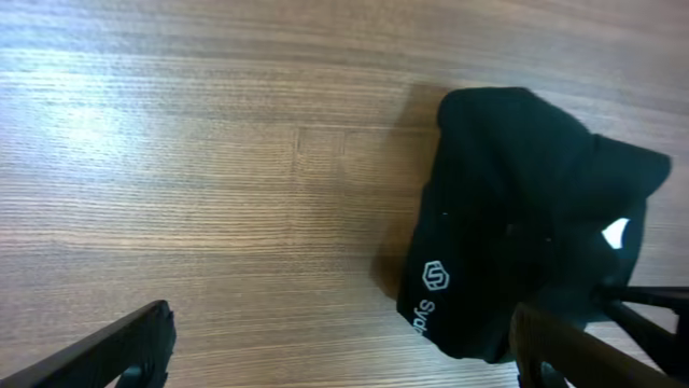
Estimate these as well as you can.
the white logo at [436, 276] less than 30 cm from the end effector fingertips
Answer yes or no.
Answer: yes
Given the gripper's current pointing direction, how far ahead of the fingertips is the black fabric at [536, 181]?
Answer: 16.2 cm
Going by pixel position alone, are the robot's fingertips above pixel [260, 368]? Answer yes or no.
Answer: yes
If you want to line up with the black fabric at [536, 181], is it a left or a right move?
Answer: right
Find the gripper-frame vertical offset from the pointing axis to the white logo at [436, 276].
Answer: down: 10.7 cm
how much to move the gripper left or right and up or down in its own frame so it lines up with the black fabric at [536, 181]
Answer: right: 14.0 cm, down: 3.1 cm
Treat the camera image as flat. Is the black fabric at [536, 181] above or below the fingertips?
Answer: above
